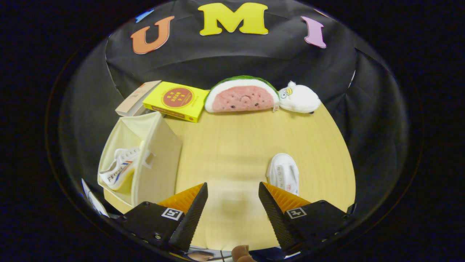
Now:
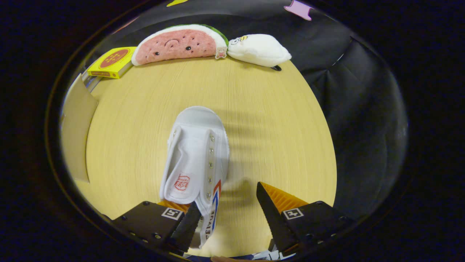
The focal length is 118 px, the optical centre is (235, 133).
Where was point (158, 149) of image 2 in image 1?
[261, 178]
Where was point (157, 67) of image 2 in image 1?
[230, 117]
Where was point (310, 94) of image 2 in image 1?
[334, 128]
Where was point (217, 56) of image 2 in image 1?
[274, 109]
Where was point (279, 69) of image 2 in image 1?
[313, 111]
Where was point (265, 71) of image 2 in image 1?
[305, 117]
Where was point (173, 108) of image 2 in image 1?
[263, 153]
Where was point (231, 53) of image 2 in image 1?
[282, 106]
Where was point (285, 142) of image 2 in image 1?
[323, 165]
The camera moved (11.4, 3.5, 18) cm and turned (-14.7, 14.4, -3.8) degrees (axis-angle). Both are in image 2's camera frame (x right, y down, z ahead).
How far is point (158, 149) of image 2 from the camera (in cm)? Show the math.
In image 1: (261, 178)
Lens distortion: too large to triangulate
Estimated depth ≈ 16.1 cm
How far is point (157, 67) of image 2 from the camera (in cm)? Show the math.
In image 1: (230, 117)
Lens distortion: too large to triangulate
Estimated depth ≈ 23.9 cm
